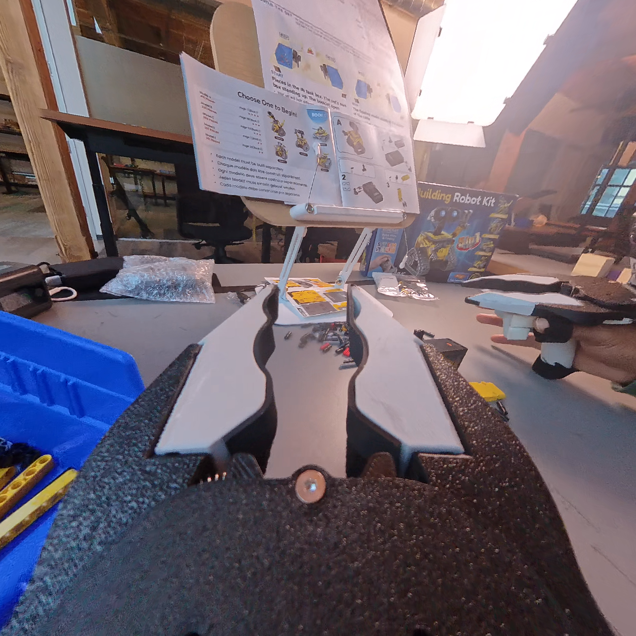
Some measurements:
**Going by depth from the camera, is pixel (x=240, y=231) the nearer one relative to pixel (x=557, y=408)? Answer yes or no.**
No

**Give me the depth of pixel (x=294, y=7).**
Around 33.4 cm

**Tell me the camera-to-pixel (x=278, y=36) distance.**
Around 31.7 cm

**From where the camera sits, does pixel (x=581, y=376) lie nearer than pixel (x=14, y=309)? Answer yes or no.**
No

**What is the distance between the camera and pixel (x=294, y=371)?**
Around 30.1 cm

